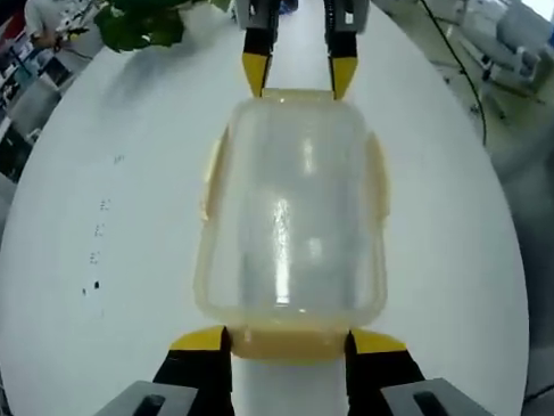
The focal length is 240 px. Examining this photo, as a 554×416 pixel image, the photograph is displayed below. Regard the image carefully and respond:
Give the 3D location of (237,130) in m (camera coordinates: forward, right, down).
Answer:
(0.211, -0.037, -0.071)

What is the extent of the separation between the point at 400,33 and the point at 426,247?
537 mm

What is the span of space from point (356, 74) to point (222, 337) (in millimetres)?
418

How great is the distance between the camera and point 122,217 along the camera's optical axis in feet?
0.963

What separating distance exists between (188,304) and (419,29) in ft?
10.249

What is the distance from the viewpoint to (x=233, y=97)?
1.178ft

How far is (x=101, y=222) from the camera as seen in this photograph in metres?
0.296

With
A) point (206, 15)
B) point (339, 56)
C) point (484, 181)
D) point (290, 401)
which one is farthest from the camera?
point (206, 15)

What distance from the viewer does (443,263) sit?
0.215 meters

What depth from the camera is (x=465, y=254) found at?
0.700 feet

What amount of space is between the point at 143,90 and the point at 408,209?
1.792 feet

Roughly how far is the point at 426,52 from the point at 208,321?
2504 mm

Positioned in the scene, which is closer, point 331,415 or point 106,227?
point 331,415

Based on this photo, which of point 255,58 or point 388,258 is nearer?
point 255,58

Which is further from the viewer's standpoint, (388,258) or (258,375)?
(388,258)

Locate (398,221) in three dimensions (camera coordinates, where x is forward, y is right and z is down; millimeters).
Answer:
(243, 134, 15)

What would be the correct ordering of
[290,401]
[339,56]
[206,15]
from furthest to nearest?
[206,15] > [290,401] > [339,56]

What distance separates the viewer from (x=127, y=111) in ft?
1.325

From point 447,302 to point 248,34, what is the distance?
0.318 m

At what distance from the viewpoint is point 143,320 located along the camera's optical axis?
9.08 inches

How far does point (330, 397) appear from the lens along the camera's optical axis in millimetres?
177

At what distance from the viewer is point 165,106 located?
14.97 inches

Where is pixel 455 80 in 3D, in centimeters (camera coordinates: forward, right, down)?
(139.3, 148.1, -109.0)
